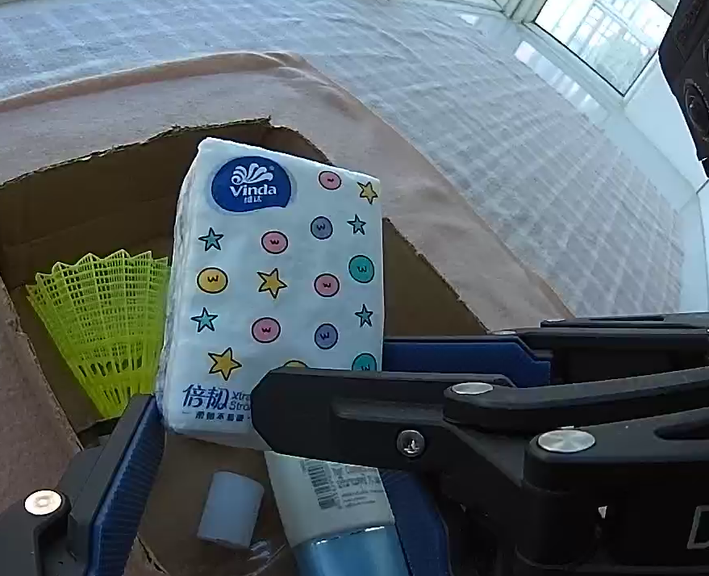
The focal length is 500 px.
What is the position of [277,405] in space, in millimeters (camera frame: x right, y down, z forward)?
(-16, 25, 101)

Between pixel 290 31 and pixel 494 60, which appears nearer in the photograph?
pixel 290 31

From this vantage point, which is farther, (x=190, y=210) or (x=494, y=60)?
(x=494, y=60)

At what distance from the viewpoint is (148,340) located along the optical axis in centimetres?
17.3

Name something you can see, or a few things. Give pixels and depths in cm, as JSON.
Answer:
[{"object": "tissue pack", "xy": [279, 282], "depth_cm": 11.6}, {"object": "small grey cap", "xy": [231, 510], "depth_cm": 17.5}, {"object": "yellow shuttlecock", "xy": [106, 323], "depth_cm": 16.1}]

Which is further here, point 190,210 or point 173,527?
point 173,527

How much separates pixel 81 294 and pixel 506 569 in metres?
0.16

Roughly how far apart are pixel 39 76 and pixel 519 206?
44.9 cm

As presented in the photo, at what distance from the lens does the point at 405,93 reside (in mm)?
529

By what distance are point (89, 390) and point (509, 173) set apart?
0.48 metres

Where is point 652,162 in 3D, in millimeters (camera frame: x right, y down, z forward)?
(740, -291, 1028)

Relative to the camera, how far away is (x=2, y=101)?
0.835 ft

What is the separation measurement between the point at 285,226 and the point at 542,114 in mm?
756

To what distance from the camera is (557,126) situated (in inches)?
29.44

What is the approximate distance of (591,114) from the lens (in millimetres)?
970

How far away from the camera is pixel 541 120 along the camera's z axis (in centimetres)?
71.9

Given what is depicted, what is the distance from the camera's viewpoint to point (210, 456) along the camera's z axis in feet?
0.65

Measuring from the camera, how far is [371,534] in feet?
0.57
